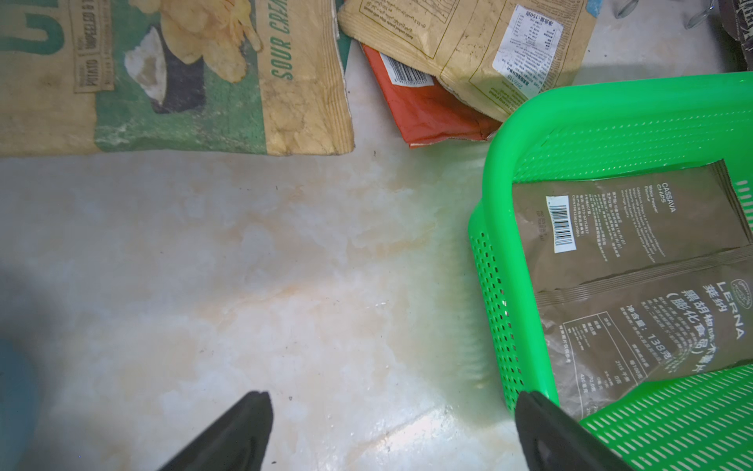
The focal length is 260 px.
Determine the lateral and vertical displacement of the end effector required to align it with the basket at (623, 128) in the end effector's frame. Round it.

Aligning the claw with the basket at (623, 128) in the end effector's frame takes 17 centimeters right and 7 centimeters up.

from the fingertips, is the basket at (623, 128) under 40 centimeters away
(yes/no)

Yes

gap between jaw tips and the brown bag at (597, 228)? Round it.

Distance from the claw tips to the brown bag at (597, 228) is estimated at 26 centimeters.

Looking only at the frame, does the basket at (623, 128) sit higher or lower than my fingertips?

In the frame, the basket at (623, 128) appears higher than the fingertips.

